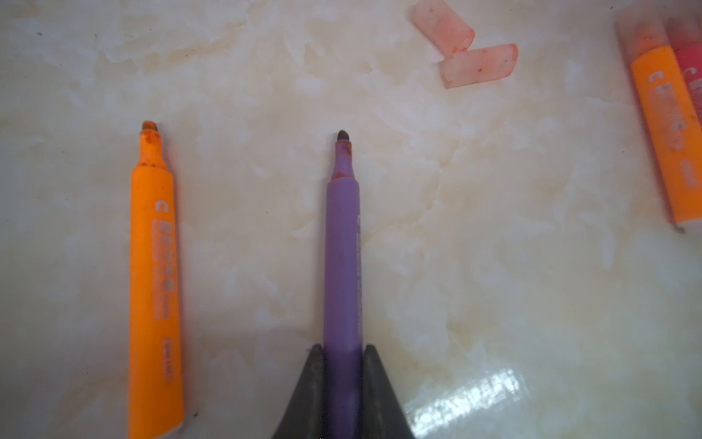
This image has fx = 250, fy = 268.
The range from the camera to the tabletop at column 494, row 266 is 11cm.
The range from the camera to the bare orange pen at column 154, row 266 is 9cm.
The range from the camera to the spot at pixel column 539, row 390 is 10cm.
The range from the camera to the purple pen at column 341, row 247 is 10cm.
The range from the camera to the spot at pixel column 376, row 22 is 15cm.
